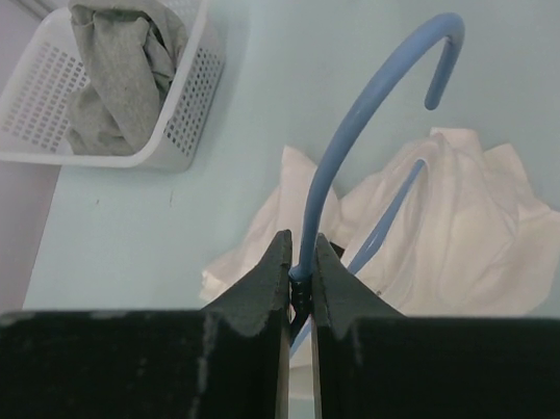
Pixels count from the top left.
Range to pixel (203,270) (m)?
Around 0.485 m.

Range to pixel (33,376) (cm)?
Estimated at 3.3 cm.

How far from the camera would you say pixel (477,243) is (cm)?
It's 30.6 cm away.

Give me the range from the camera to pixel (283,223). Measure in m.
It's roughly 0.385 m from the lens.

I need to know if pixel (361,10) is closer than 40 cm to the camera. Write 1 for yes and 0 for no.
0

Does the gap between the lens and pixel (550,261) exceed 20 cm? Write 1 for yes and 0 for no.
1

